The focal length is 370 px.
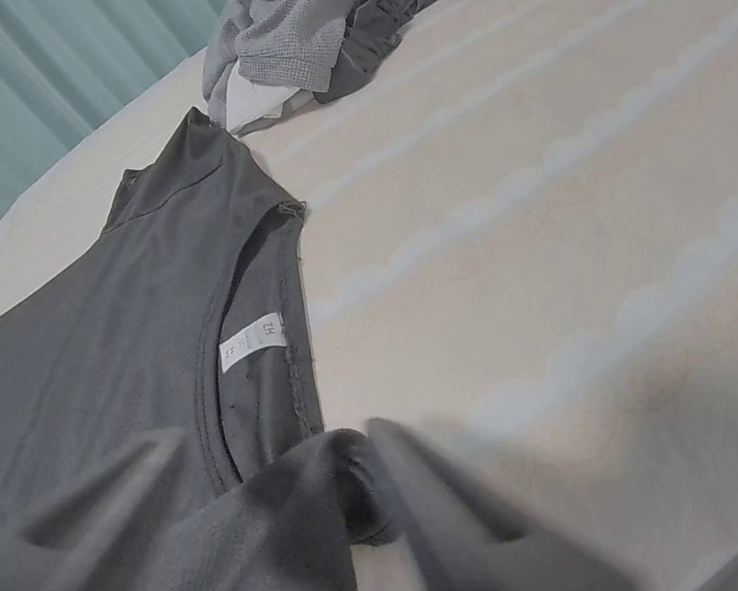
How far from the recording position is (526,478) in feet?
0.336

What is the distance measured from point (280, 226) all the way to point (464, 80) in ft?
0.519

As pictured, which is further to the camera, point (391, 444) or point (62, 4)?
point (62, 4)

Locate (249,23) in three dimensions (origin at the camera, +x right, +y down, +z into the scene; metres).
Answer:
(-0.110, -0.280, 0.301)

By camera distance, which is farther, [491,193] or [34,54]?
[34,54]

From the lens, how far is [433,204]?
176 millimetres

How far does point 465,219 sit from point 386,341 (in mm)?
65

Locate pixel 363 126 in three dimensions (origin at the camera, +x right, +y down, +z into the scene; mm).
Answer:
(0, -115, 240)

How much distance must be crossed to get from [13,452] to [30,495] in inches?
1.94

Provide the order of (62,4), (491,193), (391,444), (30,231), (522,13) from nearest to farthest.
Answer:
(391,444)
(491,193)
(522,13)
(30,231)
(62,4)

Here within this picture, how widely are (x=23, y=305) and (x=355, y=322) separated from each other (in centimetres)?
41.2

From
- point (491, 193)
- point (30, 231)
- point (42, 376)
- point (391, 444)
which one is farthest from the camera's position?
point (30, 231)

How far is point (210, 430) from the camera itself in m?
0.140

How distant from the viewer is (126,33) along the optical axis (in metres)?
0.994

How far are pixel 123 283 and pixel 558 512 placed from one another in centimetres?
27.7

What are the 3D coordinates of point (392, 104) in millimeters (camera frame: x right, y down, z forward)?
(22, -132, 242)

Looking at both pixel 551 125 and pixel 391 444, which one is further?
pixel 551 125

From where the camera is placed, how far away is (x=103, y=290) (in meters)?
0.237

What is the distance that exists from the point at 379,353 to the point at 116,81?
1.667 metres

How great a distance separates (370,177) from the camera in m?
0.206

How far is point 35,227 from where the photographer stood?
0.517m

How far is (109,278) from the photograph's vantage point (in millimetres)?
241

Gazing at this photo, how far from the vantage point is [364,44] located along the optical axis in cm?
27.4
